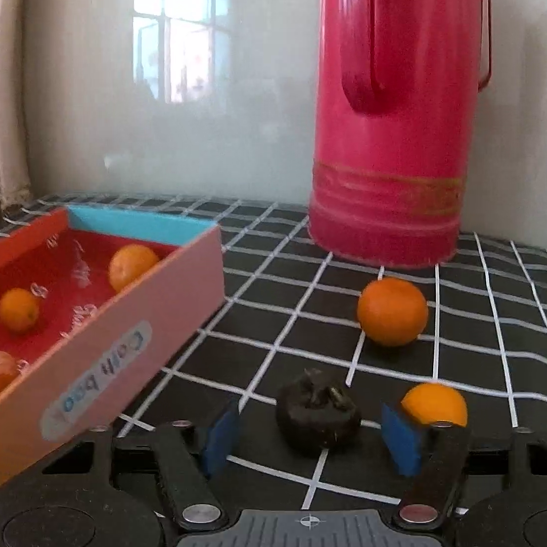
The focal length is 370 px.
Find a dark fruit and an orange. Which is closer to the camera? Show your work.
Dark fruit: at (317, 414), depth ≈ 14.9 cm
Orange: at (391, 307), depth ≈ 20.1 cm
Depths: 14.9 < 20.1
Closer: dark fruit
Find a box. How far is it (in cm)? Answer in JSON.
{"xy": [94, 347], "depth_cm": 13.9}
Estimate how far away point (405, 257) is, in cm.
30.1
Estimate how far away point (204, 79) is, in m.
0.396
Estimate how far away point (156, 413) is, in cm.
16.9
